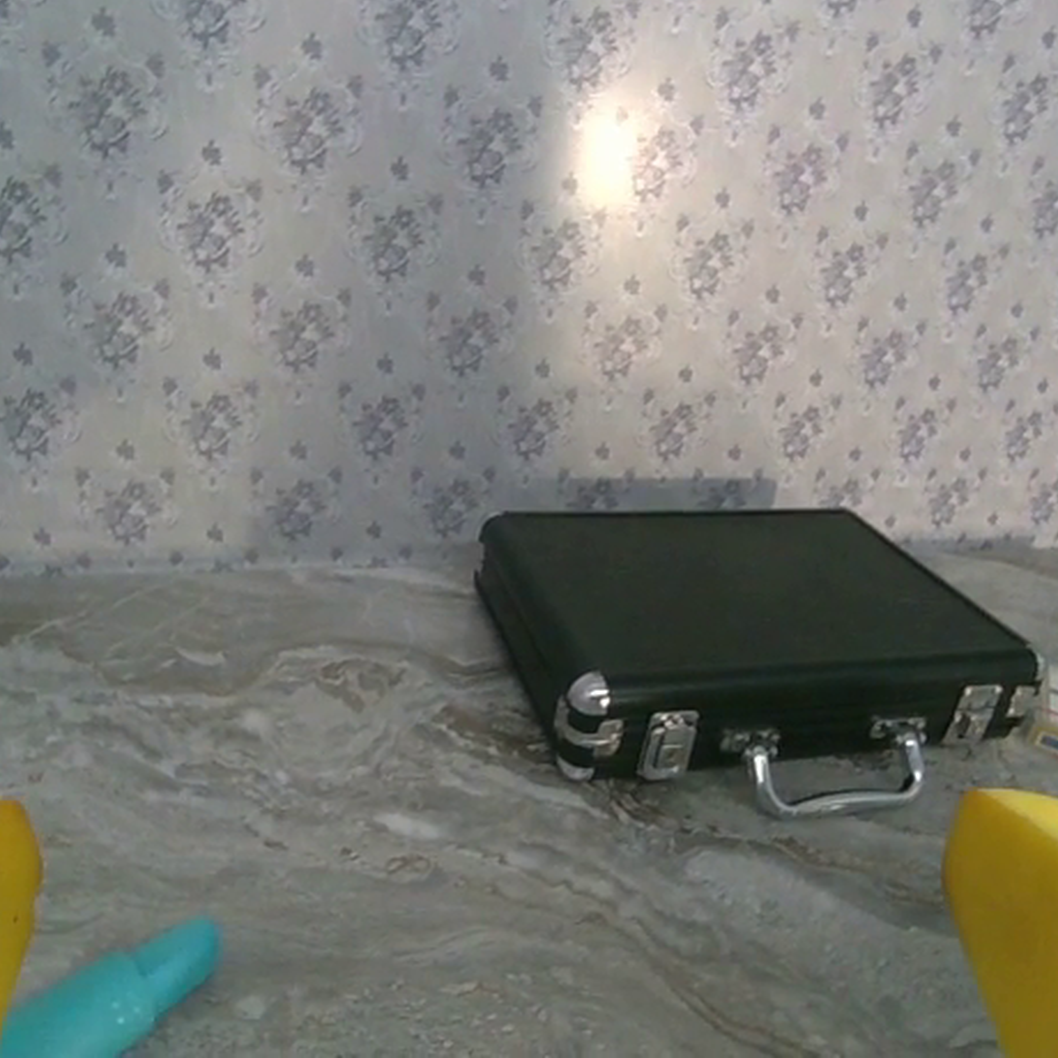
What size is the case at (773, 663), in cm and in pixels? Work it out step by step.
Physical size ~ 30.7 cm
Opposite edges: (514, 663), (1043, 663)
Size in the image = 1043 - 514 = 529 px
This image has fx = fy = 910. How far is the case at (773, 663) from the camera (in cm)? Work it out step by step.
Depth = focal length * physical size / size in the image = 910 * 30.7 / 529 = 52.8 cm
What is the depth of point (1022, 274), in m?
0.728
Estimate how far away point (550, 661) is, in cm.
48.7
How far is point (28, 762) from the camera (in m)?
0.449
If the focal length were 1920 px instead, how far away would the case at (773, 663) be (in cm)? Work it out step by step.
Depth = focal length * physical size / size in the image = 1920 * 30.7 / 529 = 111.4 cm
